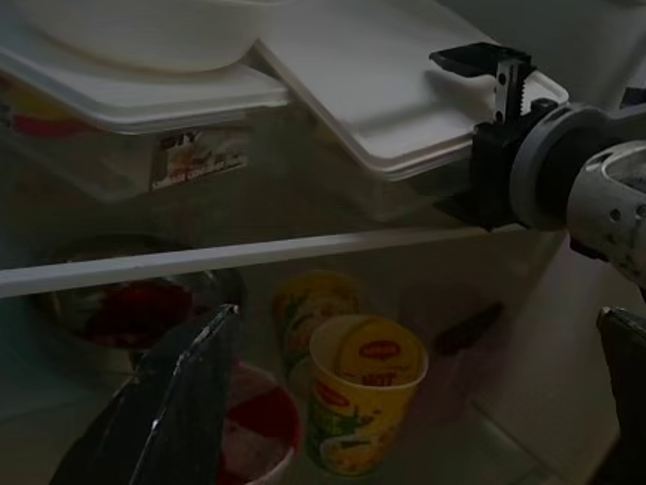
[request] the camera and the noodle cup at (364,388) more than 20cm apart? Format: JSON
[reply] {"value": true}
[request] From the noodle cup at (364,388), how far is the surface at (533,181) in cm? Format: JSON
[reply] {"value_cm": 18.1}
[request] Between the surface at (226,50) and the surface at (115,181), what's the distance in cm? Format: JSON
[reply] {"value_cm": 9.9}
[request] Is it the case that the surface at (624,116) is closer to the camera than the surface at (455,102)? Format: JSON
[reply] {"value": true}
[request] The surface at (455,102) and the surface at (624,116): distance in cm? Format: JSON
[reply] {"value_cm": 9.9}
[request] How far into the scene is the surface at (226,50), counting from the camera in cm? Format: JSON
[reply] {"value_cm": 36.3}
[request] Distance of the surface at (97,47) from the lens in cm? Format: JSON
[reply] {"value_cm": 33.0}
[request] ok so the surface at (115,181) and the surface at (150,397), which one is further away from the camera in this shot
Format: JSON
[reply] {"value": "surface at (115,181)"}
